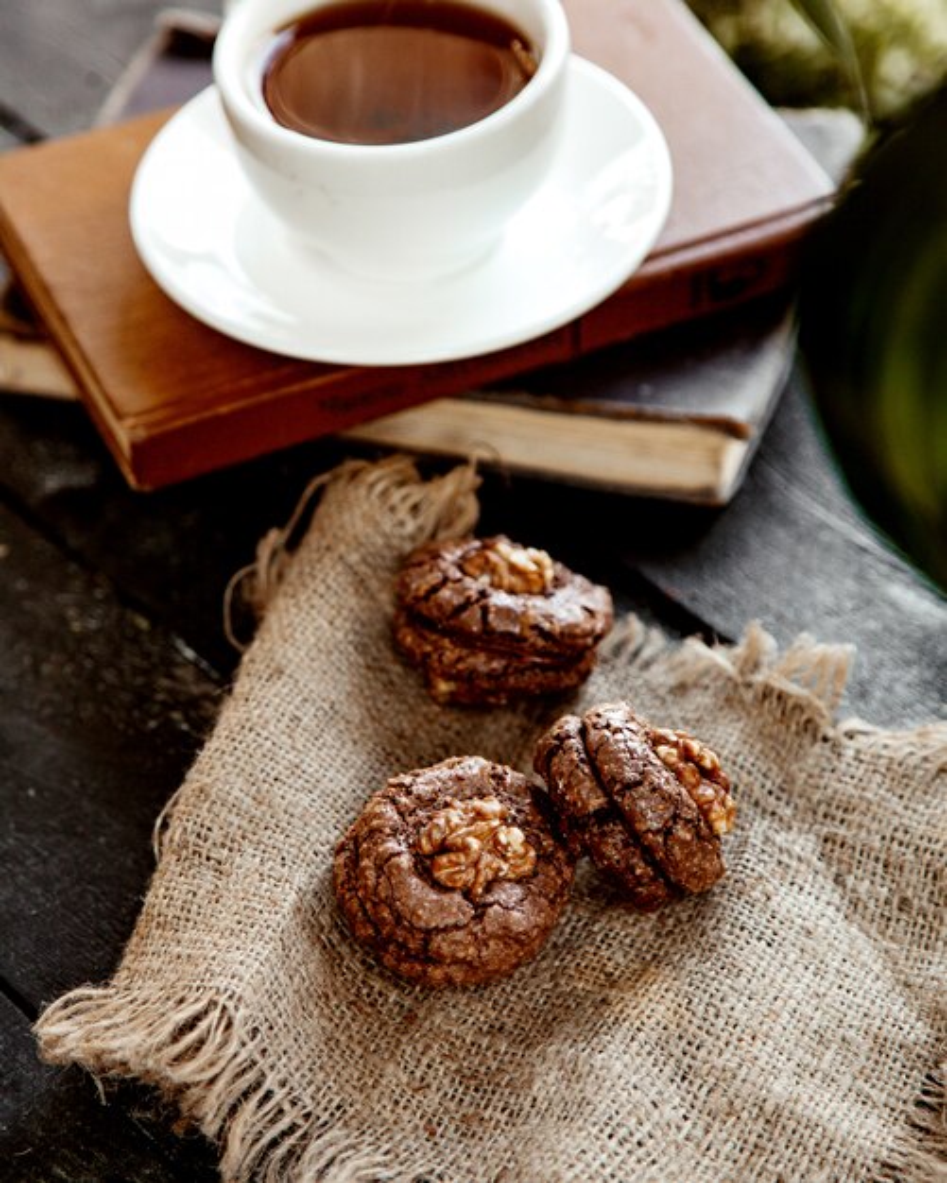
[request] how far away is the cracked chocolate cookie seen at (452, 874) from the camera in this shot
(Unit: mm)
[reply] ~505 millimeters
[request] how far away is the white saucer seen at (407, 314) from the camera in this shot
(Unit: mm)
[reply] ~588 millimeters
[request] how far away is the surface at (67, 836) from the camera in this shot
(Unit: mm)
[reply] ~558 millimeters
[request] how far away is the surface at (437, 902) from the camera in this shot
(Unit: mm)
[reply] ~504 millimeters
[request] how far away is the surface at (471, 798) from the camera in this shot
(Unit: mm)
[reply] ~521 millimeters
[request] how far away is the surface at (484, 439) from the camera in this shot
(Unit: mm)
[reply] ~628 millimeters
